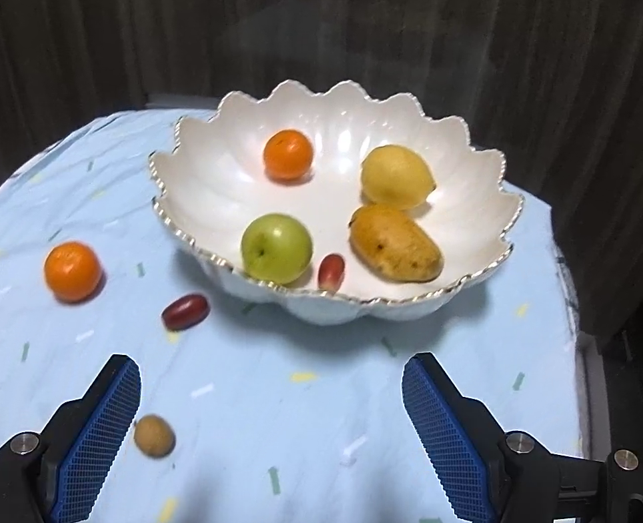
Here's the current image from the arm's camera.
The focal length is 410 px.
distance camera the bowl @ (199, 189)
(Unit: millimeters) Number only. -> 327
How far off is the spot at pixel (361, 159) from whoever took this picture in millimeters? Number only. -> 397
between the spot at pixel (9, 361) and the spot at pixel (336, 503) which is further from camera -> spot at pixel (9, 361)
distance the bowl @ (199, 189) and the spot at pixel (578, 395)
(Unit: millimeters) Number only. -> 331
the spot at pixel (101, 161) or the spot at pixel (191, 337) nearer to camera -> spot at pixel (191, 337)
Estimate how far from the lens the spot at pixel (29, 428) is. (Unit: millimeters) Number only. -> 192
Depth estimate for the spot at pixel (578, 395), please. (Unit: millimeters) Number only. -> 231
